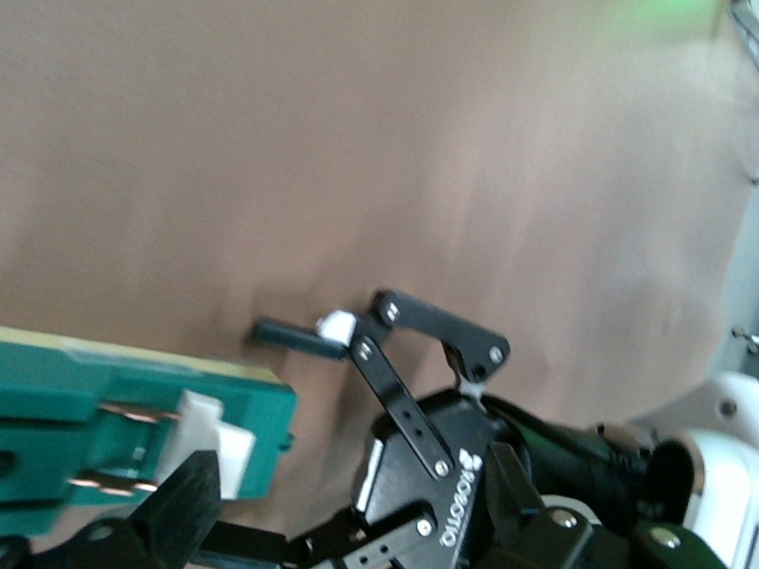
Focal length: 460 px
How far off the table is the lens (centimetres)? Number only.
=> 18.4
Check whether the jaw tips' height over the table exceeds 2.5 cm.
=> yes
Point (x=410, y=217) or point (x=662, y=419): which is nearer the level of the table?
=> point (x=410, y=217)
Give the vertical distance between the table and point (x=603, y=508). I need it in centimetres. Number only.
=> 11.0
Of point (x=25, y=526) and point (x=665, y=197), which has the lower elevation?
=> point (x=665, y=197)
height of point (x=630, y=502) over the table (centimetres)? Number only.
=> 11.6
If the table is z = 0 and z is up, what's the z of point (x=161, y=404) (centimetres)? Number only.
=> 3.1
